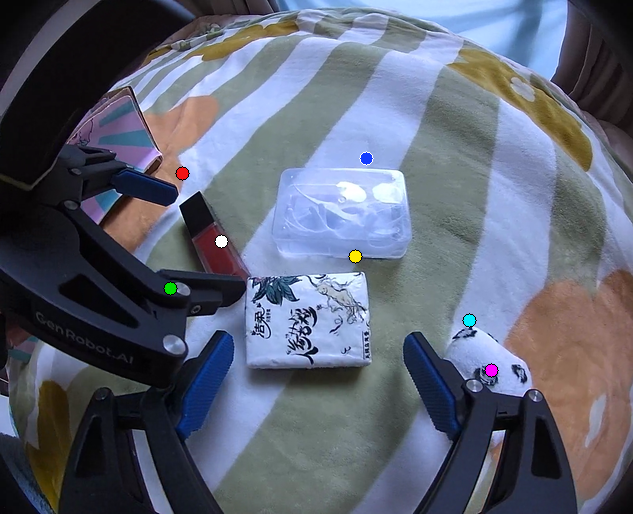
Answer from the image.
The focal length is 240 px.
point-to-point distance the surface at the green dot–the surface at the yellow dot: 9.8 centimetres
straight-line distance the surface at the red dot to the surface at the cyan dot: 25.3 centimetres
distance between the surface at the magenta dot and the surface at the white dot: 16.3 centimetres
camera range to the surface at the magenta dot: 8.7 centimetres
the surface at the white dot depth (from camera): 13.6 centimetres
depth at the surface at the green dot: 7.8 centimetres
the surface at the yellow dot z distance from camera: 13.8 centimetres
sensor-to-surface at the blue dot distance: 16.7 centimetres
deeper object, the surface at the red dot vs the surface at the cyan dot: the surface at the red dot
